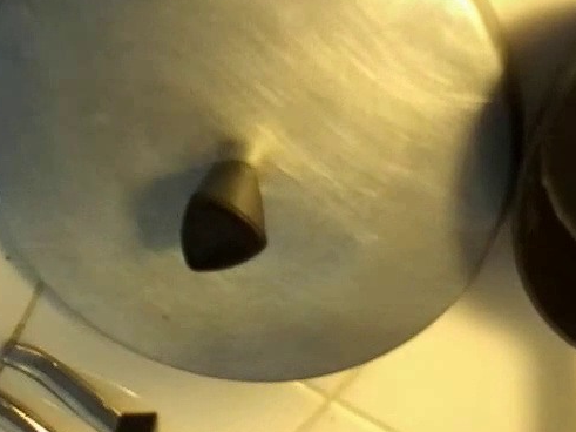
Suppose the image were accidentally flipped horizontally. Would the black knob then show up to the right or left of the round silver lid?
right
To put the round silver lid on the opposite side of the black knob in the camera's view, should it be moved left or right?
left
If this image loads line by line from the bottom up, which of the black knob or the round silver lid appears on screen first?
the black knob
